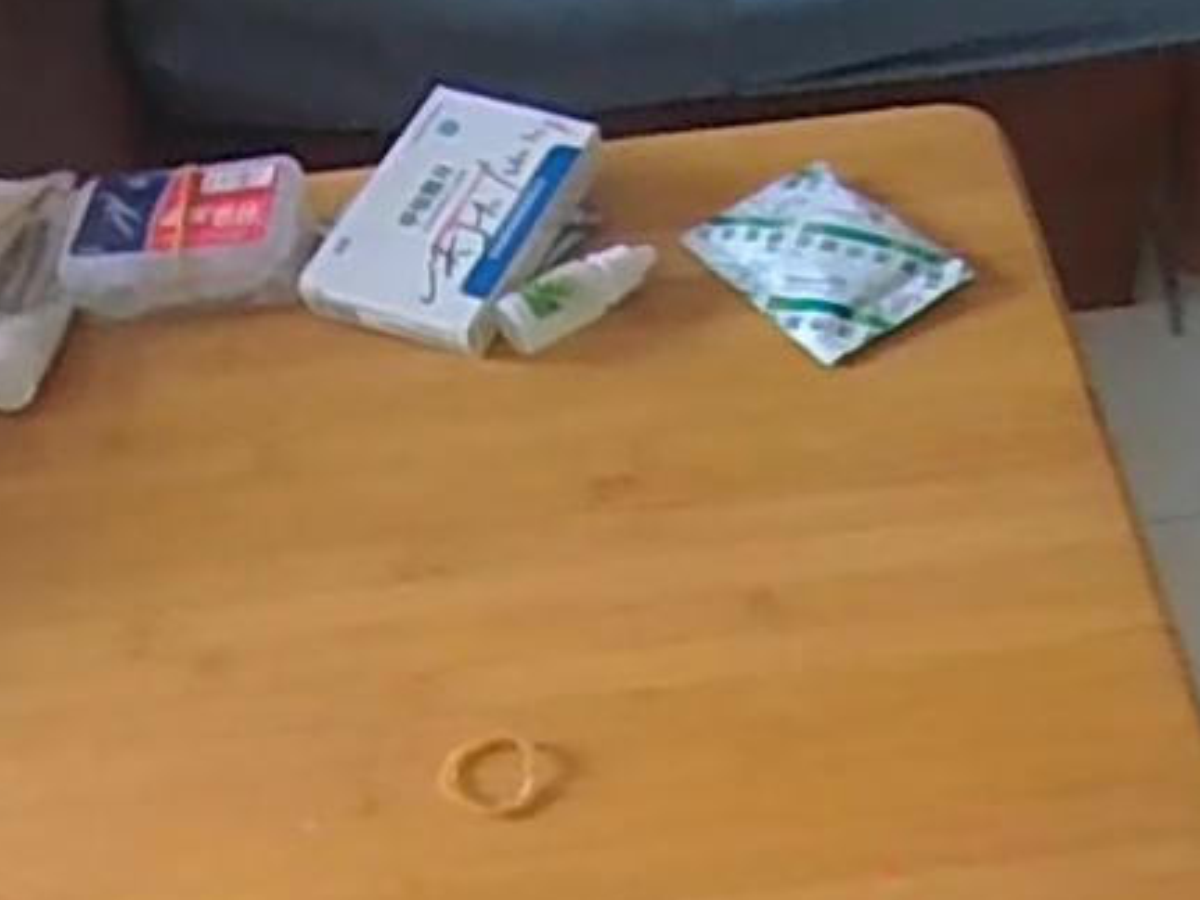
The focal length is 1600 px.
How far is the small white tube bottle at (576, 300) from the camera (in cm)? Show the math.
Opposite edges: (501, 337), (655, 250)
Actual size ~ 6.6 cm
Apparent size = sqrt((655 - 501)**2 + (337 - 250)**2) = 177 px
Distance = focal length * actual size / apparent size = 1600 * 6.6 / 177 = 59.7 cm
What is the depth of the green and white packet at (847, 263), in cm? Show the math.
Opposite edges: (684, 239), (974, 274)
Actual size ~ 11.1 cm
Apparent size = sqrt((974 - 684)**2 + (274 - 239)**2) = 292 px
Distance = focal length * actual size / apparent size = 1600 * 11.1 / 292 = 60.8 cm
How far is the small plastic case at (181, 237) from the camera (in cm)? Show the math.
Opposite edges: (58, 258), (306, 230)
Actual size ~ 9.7 cm
Apparent size = sqrt((306 - 58)**2 + (258 - 230)**2) = 250 px
Distance = focal length * actual size / apparent size = 1600 * 9.7 / 250 = 62.1 cm
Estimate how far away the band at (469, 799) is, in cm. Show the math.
Opposite edges: (437, 776), (540, 776)
Actual size ~ 3.0 cm
Apparent size = 540 - 437 = 103 px
Distance = focal length * actual size / apparent size = 1600 * 3.0 / 103 = 46.6 cm
